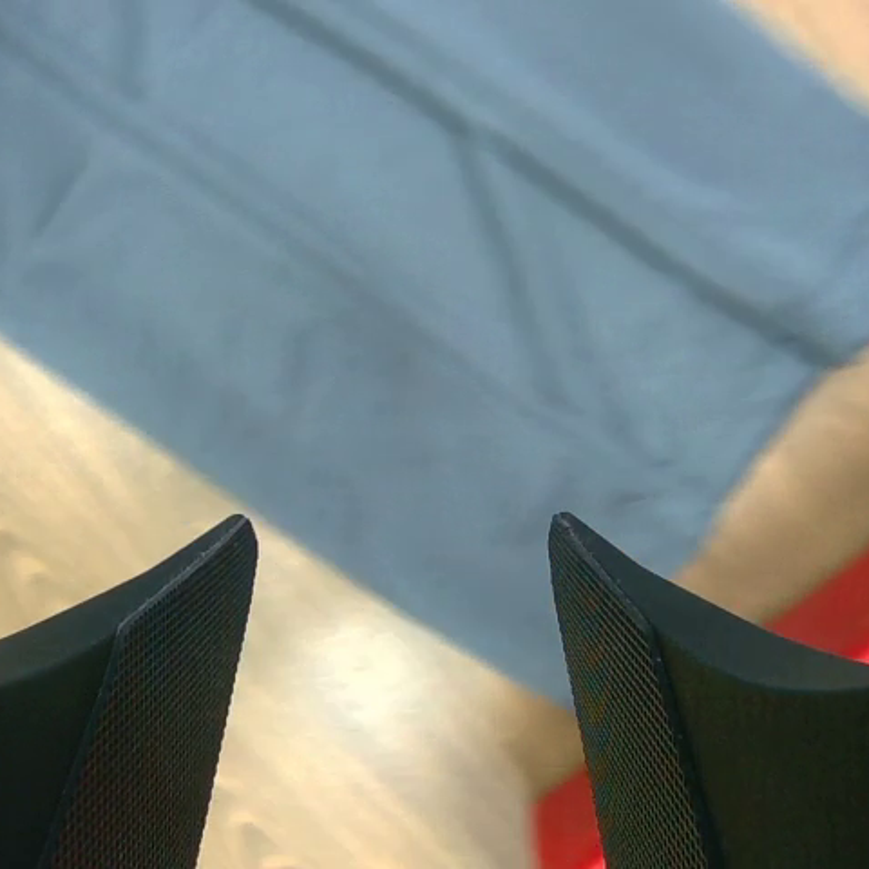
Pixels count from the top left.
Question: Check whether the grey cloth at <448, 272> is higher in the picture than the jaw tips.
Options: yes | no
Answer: yes

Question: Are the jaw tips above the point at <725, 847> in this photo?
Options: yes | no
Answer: yes

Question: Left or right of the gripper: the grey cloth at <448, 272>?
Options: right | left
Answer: right

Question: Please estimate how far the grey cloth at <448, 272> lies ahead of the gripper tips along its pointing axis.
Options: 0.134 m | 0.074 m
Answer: 0.134 m

